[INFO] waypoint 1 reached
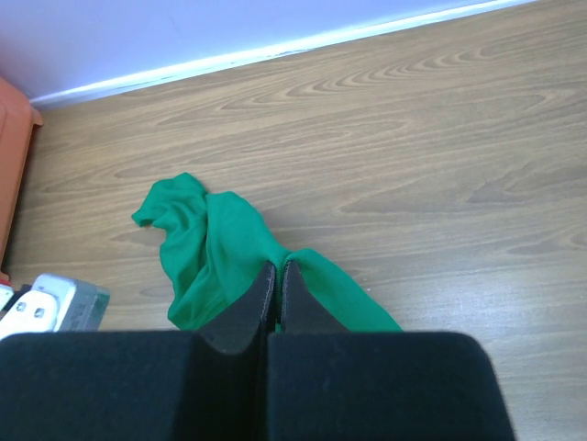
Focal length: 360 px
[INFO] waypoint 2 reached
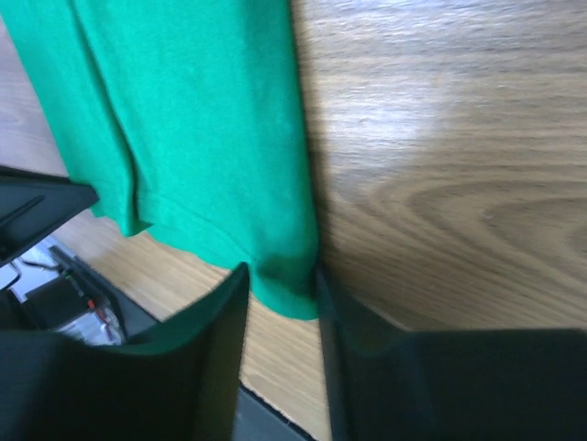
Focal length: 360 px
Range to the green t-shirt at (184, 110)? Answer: 15.7 centimetres
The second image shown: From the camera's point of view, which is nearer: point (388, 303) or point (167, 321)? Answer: Point (167, 321)
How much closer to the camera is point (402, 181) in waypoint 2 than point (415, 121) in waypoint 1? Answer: 31.0 centimetres
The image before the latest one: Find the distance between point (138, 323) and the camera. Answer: 42.0 centimetres
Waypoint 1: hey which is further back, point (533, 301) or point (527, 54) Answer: Point (527, 54)
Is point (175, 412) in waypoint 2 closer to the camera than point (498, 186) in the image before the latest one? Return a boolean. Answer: True
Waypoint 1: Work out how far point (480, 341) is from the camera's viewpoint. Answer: 33.5 centimetres
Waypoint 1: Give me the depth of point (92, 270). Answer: 45.8 centimetres
